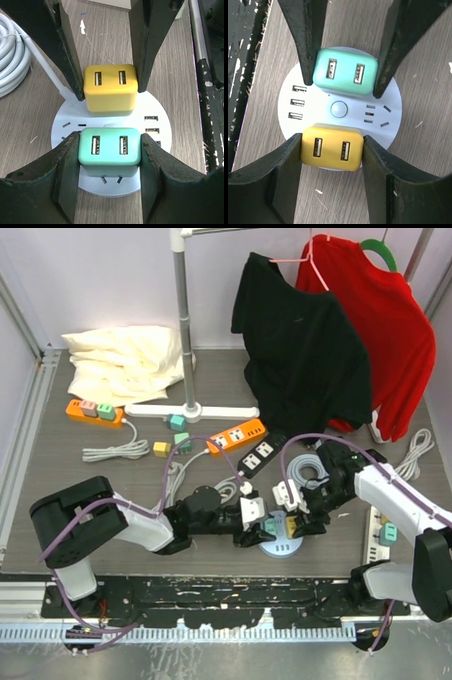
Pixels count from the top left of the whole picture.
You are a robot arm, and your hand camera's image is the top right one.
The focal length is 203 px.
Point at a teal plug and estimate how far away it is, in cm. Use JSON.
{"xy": [345, 70], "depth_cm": 12.6}
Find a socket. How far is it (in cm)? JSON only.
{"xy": [392, 112], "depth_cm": 17.0}
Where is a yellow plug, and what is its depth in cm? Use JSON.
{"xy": [331, 148], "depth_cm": 12.9}
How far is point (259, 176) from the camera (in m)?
0.07
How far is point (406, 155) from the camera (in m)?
0.20
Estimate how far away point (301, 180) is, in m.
0.21
